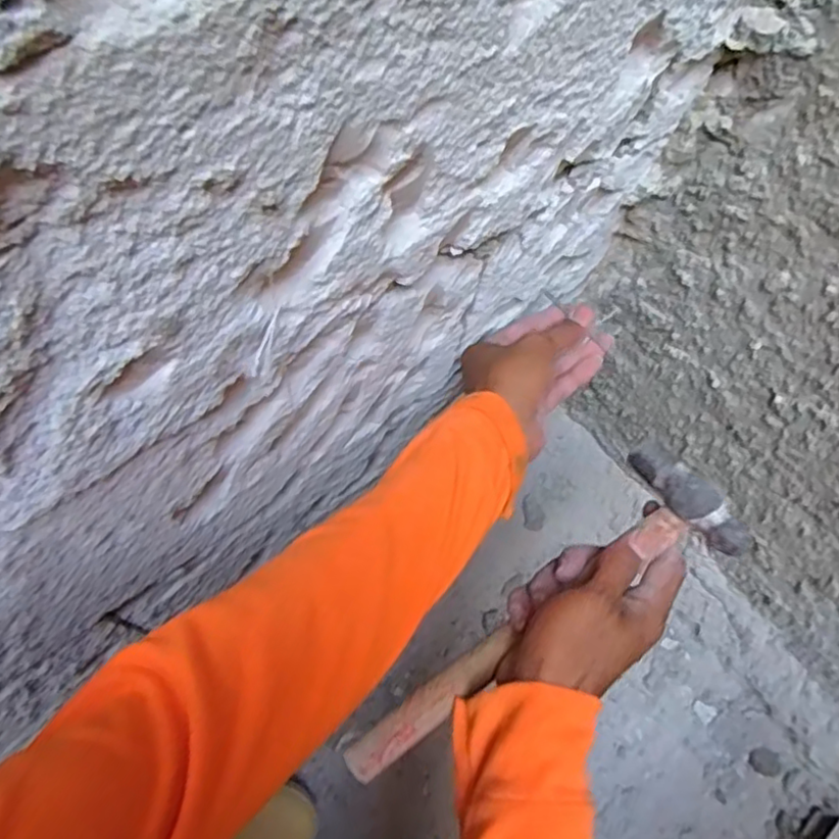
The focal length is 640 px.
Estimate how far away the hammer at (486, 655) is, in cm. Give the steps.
Edge pixels: (343, 753), (732, 512)
Physical size across the view ≈ 30.4 cm
Apparent size = √((732 − 343)² + (753 − 512)²) = 458 px
Distance from the camera = focal length × physical size ÷ apparent size = 640 × 30.4 ÷ 458 = 42.5 cm
